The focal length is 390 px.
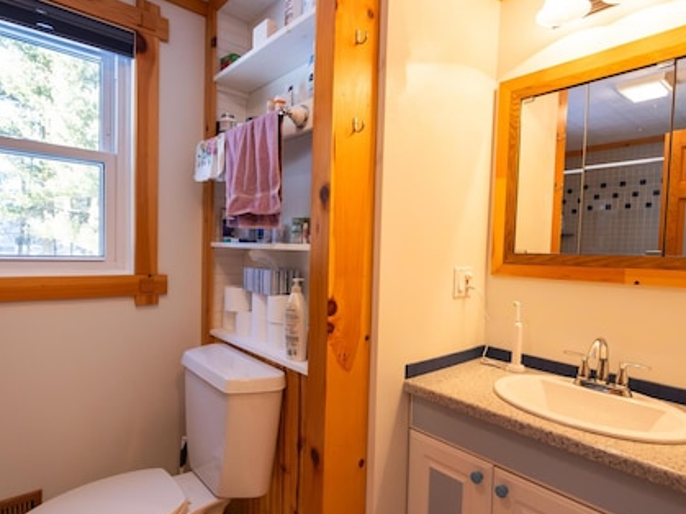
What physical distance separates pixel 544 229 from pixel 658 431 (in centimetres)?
73

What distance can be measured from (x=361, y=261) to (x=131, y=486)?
1112mm

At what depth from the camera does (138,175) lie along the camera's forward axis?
1.67 metres

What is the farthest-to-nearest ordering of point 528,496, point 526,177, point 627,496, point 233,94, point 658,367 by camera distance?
point 233,94
point 526,177
point 658,367
point 528,496
point 627,496

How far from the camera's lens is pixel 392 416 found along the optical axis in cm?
131

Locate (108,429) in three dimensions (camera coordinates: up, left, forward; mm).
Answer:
(-731, 989, 1603)

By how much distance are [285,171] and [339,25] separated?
72 cm

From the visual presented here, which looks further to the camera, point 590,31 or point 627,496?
point 590,31

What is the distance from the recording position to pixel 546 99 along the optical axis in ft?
4.98

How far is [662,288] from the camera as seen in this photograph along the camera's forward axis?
125 cm

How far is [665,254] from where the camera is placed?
1240 mm

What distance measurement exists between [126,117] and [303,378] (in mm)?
1352

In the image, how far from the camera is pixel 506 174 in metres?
1.60

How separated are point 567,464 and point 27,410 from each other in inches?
70.9

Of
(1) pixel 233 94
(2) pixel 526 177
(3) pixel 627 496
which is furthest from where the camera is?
(1) pixel 233 94

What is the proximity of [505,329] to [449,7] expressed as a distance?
1.22m

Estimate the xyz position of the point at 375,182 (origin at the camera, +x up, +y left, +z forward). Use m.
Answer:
(0.23, -0.10, 1.27)

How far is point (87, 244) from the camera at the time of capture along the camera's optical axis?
1631 mm

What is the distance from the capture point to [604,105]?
139 centimetres

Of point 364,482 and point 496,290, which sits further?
point 496,290

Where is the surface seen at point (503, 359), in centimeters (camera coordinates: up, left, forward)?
(-42, -64, 159)

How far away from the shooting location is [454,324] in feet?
5.03

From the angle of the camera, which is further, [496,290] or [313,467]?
[496,290]
